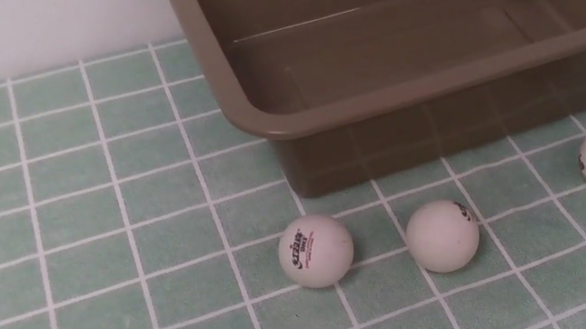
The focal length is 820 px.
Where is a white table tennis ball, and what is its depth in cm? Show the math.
Location: (317, 250)
Endpoints: (278, 251), (353, 251)
Size in pixels = 353 - 278 = 75 px
True size ≈ 3.9 cm
Depth = focal length · true size / size in pixels = 820 · 3.9 / 75 = 42.6 cm
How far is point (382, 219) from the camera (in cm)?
48.0
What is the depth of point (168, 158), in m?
0.512
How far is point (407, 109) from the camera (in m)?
0.442
